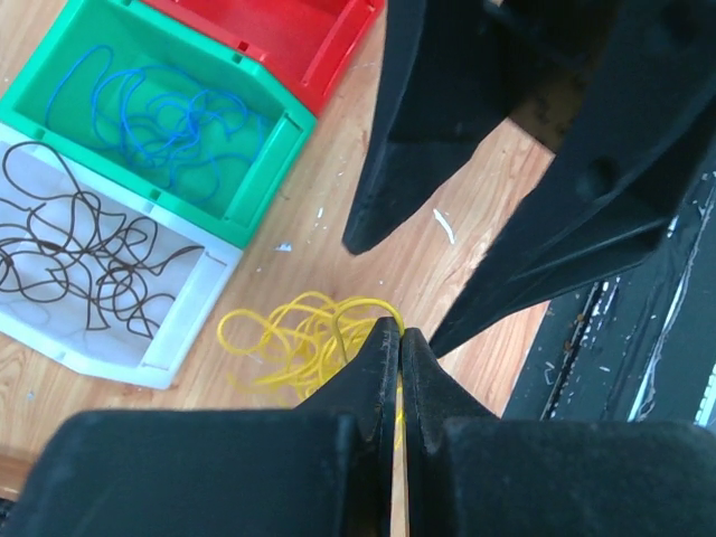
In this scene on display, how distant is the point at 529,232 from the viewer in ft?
0.380

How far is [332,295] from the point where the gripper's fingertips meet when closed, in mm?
264

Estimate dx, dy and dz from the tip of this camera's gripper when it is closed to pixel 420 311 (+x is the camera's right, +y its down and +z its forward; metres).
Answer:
(0.040, 0.016, 0.258)

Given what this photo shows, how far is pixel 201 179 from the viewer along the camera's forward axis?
41.9 cm

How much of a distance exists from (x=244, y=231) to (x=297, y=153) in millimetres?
76

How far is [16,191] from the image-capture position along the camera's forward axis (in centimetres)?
36.2

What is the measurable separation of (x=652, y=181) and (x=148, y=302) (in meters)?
0.382

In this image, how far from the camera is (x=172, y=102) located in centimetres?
42.5

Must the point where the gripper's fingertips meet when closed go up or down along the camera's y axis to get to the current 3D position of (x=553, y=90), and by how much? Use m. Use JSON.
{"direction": "up", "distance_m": 0.074}

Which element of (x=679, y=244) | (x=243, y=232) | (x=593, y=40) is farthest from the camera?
(x=679, y=244)

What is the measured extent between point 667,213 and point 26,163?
38.9 cm

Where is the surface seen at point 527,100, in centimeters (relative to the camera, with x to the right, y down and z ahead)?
(5.7, -5.6, 15.7)

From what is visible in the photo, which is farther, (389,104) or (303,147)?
(303,147)

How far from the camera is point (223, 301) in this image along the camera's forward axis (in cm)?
41.2

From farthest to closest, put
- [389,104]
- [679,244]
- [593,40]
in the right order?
[679,244], [389,104], [593,40]

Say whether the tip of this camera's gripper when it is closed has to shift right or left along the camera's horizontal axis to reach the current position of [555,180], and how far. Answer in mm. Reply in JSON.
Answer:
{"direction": "right", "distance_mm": 32}

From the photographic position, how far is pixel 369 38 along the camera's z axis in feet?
1.421

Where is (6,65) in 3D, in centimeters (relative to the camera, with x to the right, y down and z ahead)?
(-29.8, -17.2, 43.7)

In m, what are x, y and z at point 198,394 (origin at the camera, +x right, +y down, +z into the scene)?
(-0.129, 0.102, 0.404)

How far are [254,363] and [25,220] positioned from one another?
7.80 inches

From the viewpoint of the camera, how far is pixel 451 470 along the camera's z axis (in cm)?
3.3

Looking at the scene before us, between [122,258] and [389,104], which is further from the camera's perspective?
[122,258]

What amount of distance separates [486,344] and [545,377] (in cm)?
6.1

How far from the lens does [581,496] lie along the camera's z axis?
30 mm

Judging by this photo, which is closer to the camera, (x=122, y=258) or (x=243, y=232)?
(x=243, y=232)

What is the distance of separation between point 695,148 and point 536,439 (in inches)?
3.84

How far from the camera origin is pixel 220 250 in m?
0.373
